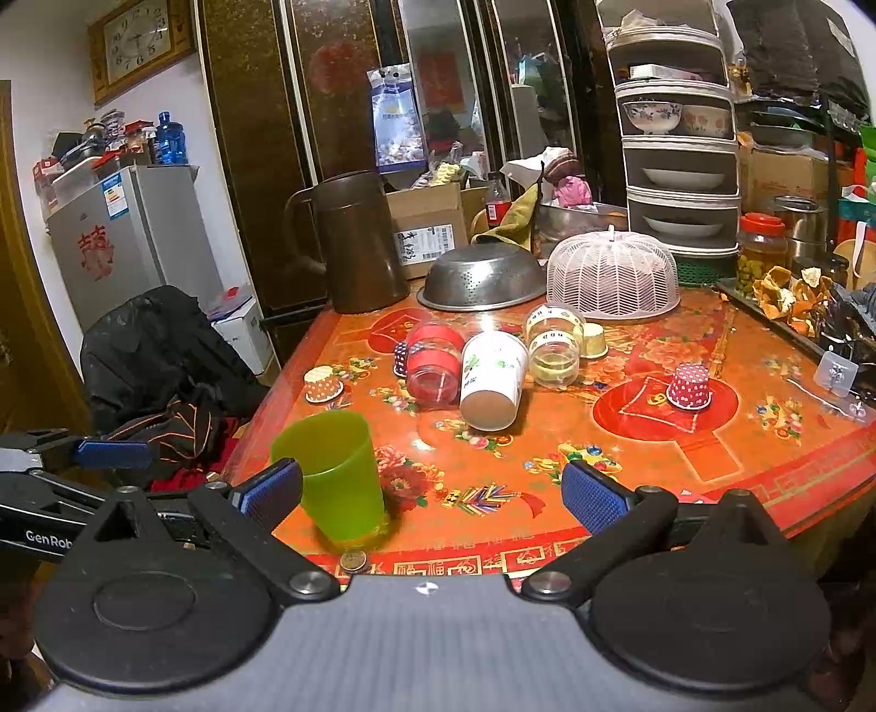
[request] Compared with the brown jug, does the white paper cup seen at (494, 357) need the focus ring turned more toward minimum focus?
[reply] yes
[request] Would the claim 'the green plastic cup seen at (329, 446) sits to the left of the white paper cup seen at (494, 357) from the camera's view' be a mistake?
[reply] no
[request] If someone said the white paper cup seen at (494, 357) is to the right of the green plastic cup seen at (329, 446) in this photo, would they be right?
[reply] yes
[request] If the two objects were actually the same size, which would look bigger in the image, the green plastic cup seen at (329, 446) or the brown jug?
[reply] the green plastic cup
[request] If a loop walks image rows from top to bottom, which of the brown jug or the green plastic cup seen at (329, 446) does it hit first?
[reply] the brown jug
